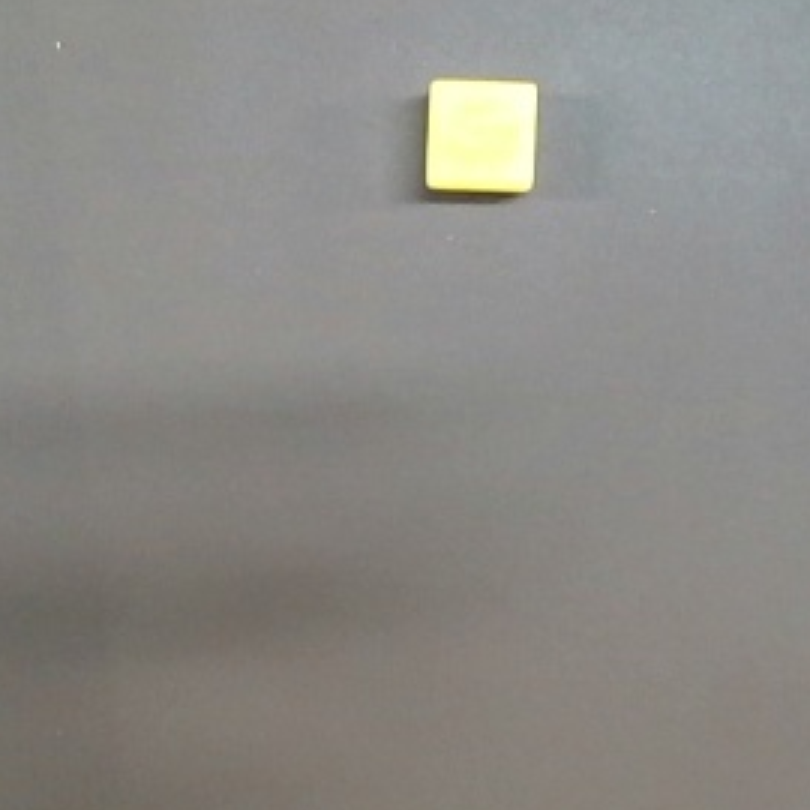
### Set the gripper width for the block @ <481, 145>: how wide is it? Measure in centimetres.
The physical width of the block @ <481, 145> comes out to 5.1 centimetres.

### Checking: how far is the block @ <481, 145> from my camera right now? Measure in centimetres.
The camera is separated from the block @ <481, 145> by 55.2 centimetres.

